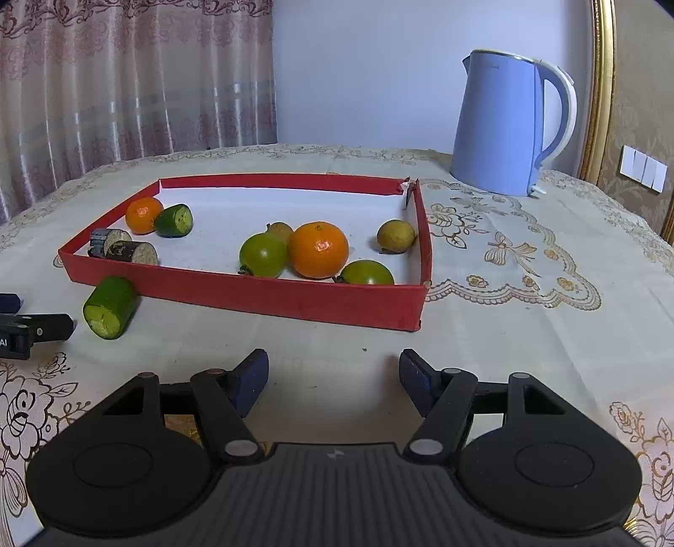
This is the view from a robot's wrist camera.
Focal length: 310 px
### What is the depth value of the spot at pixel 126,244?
20.7 centimetres

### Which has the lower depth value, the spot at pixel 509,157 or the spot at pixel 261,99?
the spot at pixel 509,157

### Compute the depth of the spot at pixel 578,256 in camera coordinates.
27.3 centimetres

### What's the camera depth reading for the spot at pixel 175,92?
83.3 centimetres

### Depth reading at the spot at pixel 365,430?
13.3 centimetres

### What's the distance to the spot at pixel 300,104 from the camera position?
115.6 centimetres

